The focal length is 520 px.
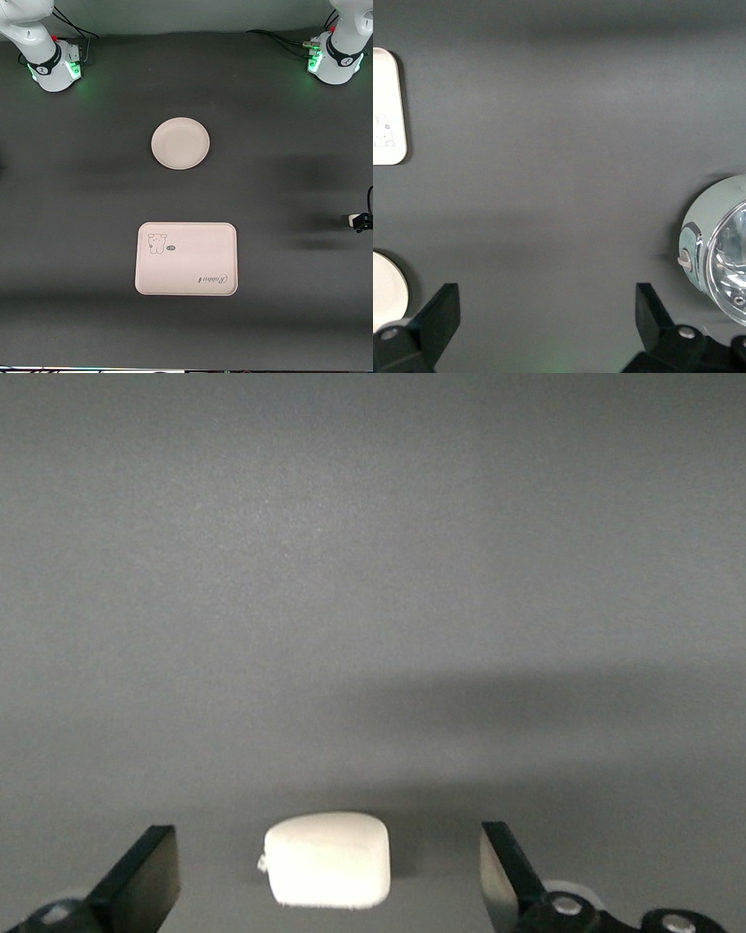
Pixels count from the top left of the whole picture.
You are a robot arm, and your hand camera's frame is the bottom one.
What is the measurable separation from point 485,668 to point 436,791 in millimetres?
72

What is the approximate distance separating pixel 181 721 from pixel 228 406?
0.170 m

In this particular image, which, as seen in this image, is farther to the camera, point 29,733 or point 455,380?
point 29,733

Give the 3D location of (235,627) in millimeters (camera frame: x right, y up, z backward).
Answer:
(-75, 13, -279)

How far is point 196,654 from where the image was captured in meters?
0.281

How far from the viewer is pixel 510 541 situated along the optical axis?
0.888 feet

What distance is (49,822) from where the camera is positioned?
11.47 inches

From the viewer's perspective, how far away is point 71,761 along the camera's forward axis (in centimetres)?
28.8

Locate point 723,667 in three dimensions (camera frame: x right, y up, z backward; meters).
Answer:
(0.184, -0.007, -0.272)

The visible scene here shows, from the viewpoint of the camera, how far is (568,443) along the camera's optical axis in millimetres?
266

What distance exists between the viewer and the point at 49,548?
278 mm

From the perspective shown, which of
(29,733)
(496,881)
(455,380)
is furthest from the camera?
(29,733)

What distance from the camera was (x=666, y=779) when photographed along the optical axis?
0.912ft

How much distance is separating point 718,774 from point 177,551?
1.028 feet

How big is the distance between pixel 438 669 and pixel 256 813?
12.9 cm

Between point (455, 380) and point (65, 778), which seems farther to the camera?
point (65, 778)

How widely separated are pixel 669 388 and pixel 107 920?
0.319 m

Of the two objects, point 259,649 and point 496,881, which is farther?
point 259,649

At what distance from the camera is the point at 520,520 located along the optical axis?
0.269m

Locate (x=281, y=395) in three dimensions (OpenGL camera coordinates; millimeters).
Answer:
(-47, 133, -268)

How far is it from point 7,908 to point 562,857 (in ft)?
1.056

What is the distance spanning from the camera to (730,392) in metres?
0.261

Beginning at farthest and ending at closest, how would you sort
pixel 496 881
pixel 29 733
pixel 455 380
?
pixel 29 733
pixel 455 380
pixel 496 881
